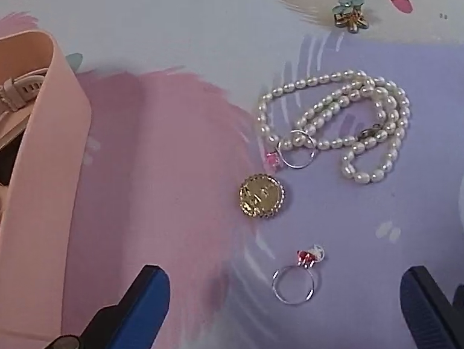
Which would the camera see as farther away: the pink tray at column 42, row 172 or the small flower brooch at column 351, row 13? That would be the small flower brooch.
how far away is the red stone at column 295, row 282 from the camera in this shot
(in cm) It's roughly 14.4 cm from the lens.
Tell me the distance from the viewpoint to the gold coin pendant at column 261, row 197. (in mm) Depth: 157 mm.
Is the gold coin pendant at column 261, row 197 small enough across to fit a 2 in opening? Yes
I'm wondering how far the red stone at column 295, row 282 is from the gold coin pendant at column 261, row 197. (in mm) Roughly 38 mm in a straight line.
